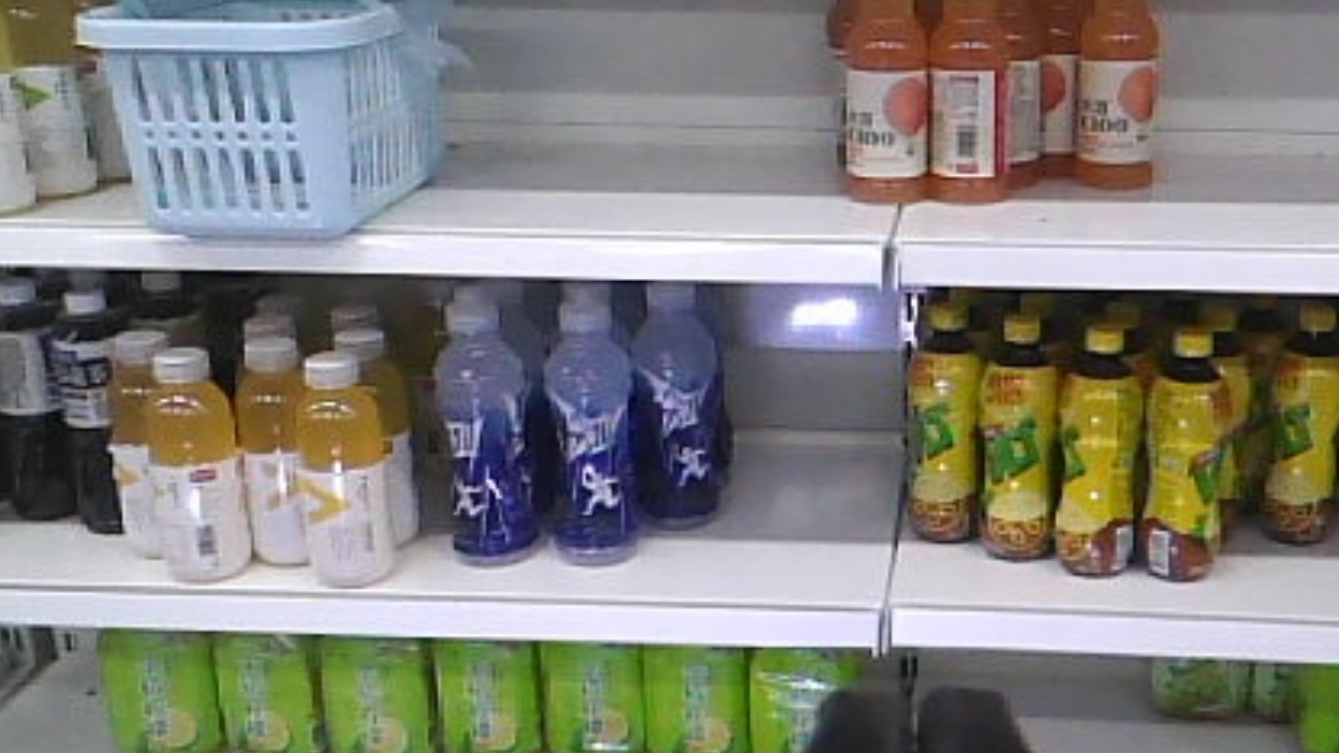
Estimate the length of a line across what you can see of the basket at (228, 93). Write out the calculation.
Real size ~ 21.5 cm
Edges: (105, 91), (443, 99)
Size in the image = sqrt((443 - 105)**2 + (99 - 91)**2) = 338 px
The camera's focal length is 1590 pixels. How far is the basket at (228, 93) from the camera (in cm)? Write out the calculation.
Depth = focal length * real size / size in the image = 1590 * 21.5 / 338 = 101.1 cm
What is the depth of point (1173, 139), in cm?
129.9
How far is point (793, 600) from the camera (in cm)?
113.5
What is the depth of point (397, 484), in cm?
114.9
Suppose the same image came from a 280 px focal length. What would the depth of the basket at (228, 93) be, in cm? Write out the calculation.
Depth = focal length * real size / size in the image = 280 * 21.5 / 338 = 17.8 cm
